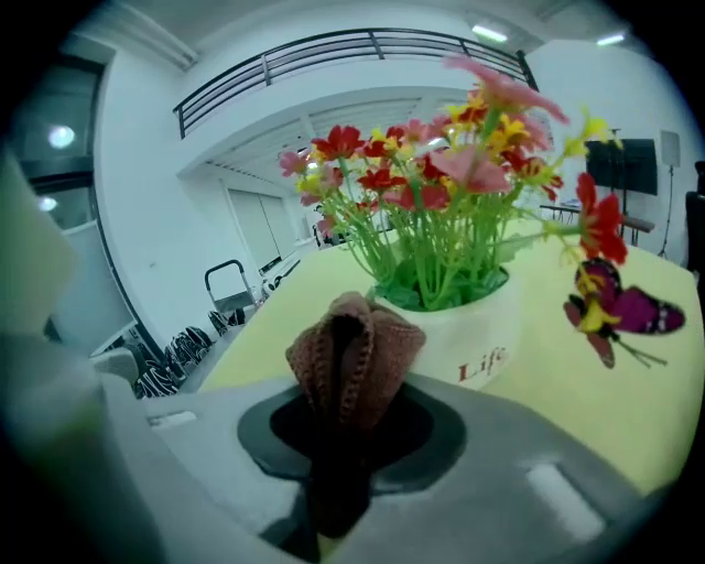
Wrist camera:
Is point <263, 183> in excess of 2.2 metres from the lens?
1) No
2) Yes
2

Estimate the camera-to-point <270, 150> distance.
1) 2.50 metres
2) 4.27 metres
1

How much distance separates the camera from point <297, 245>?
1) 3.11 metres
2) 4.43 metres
2

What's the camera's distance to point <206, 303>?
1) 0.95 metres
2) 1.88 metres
2

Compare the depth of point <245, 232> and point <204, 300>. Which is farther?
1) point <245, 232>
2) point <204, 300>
1

